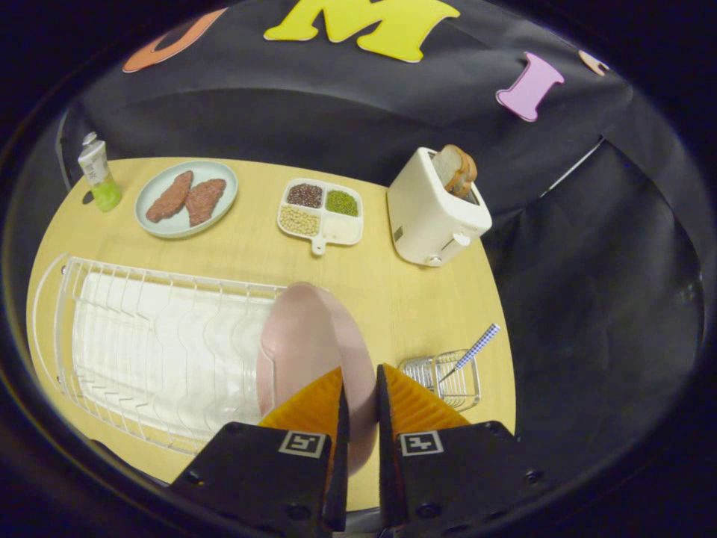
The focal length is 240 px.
Quick one: depth of the spoon seen at [474, 350], in inches? Use a full sentence. Answer: The distance between the lens and the spoon seen at [474, 350] is 10.7 inches.
Quick one: depth of the pale blue plate seen at [183, 224], in inches? Use a full sentence. Answer: The distance between the lens and the pale blue plate seen at [183, 224] is 13.6 inches.
Quick one: depth of the white toaster seen at [432, 213], in inches? Use a full sentence. Answer: The distance between the lens and the white toaster seen at [432, 213] is 14.4 inches.
Quick one: depth of point [237, 358], in inches? Use a full sentence. Answer: The distance between the lens and point [237, 358] is 11.0 inches.
Quick one: depth of point [303, 219], in inches? Use a full sentence. Answer: The distance between the lens and point [303, 219] is 17.3 inches.
